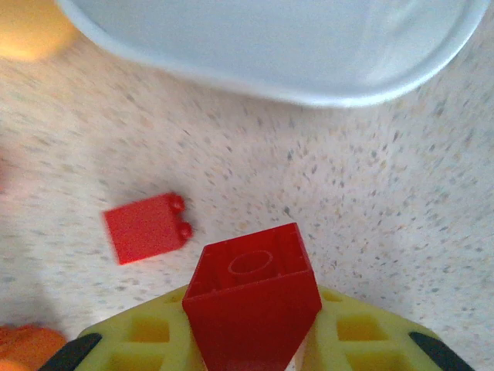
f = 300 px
For a robot that picked up the loose red brick near x=146, y=228, which way would it carry it to reach the white tray near x=270, y=45, left or right in the frame?

right

To bring the loose red brick near x=146, y=228 over to the white tray near x=270, y=45, does the robot need to move it down or up in the image?

up

Would the loose red brick near x=146, y=228 be narrow enough for fingers opened to 1.1 inches? Answer yes or no.

No

